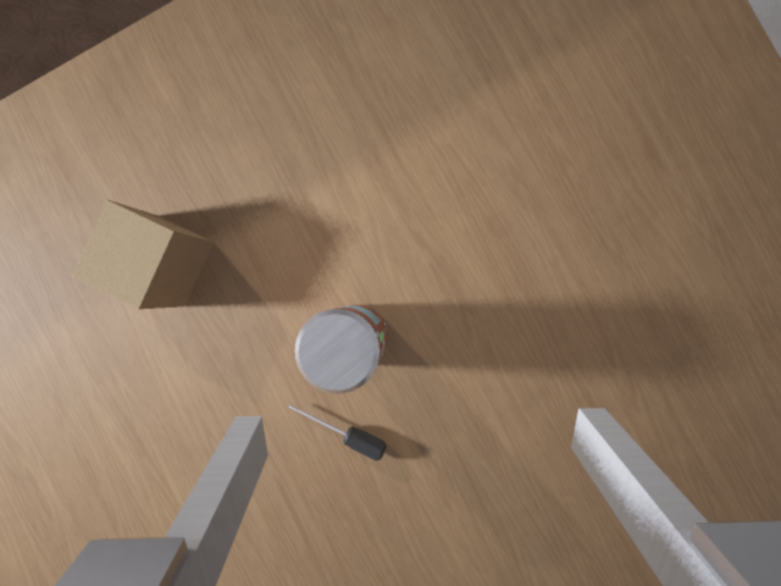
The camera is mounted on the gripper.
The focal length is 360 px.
Lining up the fingers on the screwdriver located at (356, 438) means moving them 1.6 inches to the left and 7.5 inches down.
For the fingertips to be even with the screwdriver located at (356, 438), the arm must advance 8.1 inches.
The separation between the fingertips and the can located at (341, 348) measures 6.5 inches.
The separation between the fingertips and pixel (409, 466) measures 12.4 inches.
Expressed in the hand's own frame, the displacement to pixel (565, 454) is 7.2 inches to the right, 8.4 inches down and 8.1 inches forward.
Counting only the direction the gripper points, pixel (657, 249) is ahead of the jaw tips by 10.8 inches.
I need to move sideways to line up with pixel (657, 249), and the move is 11.0 inches to the right.
